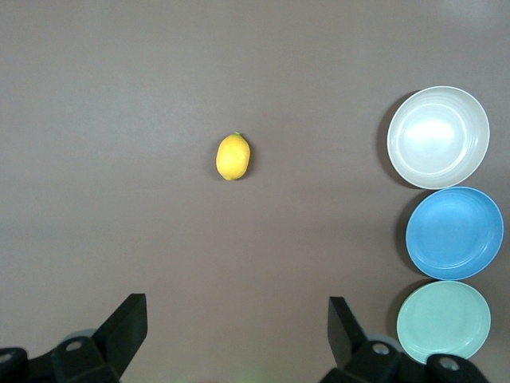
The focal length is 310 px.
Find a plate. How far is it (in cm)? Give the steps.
Position in the image: (443, 318)
Edge pixels: (397, 326), (490, 315)
Size in pixels = √((490 - 397)² + (326 - 315)²) = 94 px
Actual size ≈ 20.1 cm
Distance = focal length × actual size / size in pixels = 310 × 20.1 / 94 = 66.3 cm
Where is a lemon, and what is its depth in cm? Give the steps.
Position in the image: (233, 159)
Edge pixels: (228, 180), (238, 132)
Size in pixels = √((238 - 228)² + (180 - 132)²) = 49 px
Actual size ≈ 9.3 cm
Distance = focal length × actual size / size in pixels = 310 × 9.3 / 49 = 58.8 cm
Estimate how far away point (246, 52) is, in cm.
59.8
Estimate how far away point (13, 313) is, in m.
0.688
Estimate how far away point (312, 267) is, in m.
0.665
